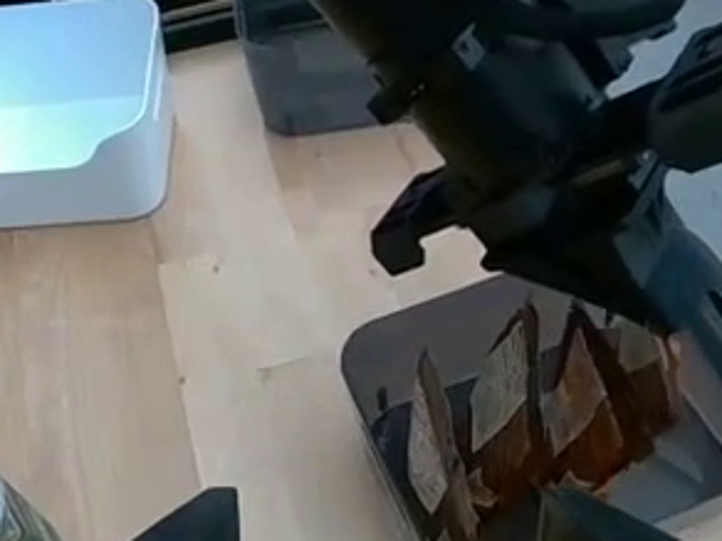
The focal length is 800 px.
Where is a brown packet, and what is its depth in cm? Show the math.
Location: (510, 455)
Edges: (499, 336), (511, 504)
Apparent size = √((511 − 499)² + (504 − 336)²) = 168 px
Physical size ≈ 7.8 cm
Distance from the camera = focal length × physical size / apparent size = 800 × 7.8 / 168 = 37.1 cm
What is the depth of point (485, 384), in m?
0.378
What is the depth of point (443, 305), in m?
0.399
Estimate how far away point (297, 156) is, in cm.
56.9
